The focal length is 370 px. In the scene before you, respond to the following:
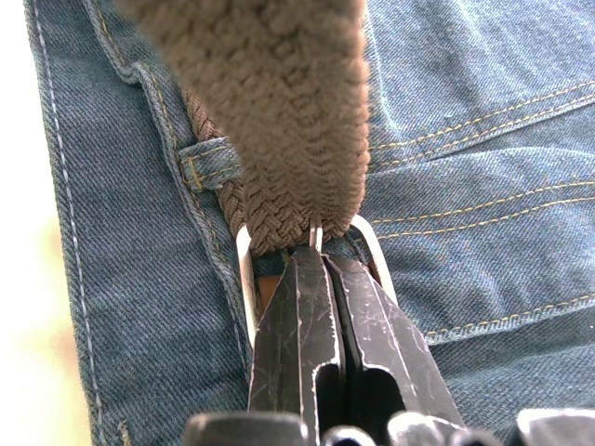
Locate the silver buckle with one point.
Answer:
(243, 279)

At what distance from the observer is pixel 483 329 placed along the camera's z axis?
10.3 cm

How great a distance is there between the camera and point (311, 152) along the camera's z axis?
7.3 cm

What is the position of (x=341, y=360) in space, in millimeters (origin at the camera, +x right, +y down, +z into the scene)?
(7, 22, 60)

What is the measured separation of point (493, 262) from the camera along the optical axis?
11.4 cm

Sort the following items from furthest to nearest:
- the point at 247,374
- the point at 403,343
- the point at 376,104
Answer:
1. the point at 376,104
2. the point at 247,374
3. the point at 403,343

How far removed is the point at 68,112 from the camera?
0.366ft

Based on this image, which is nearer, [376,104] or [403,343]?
[403,343]

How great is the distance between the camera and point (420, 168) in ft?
0.39

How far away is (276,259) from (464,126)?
0.09 m

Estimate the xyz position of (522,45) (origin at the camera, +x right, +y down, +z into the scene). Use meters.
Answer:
(0.095, -0.077, 0.154)

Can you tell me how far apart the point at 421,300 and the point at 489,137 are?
2.82 inches

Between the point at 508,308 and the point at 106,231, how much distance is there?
0.12 metres

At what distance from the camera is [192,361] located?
0.09 m

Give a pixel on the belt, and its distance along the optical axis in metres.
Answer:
[279, 121], 0.072 metres

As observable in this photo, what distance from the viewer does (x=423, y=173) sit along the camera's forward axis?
11.8 centimetres

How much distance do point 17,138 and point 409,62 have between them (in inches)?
5.44

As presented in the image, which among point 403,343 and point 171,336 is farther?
point 171,336

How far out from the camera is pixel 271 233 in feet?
0.32
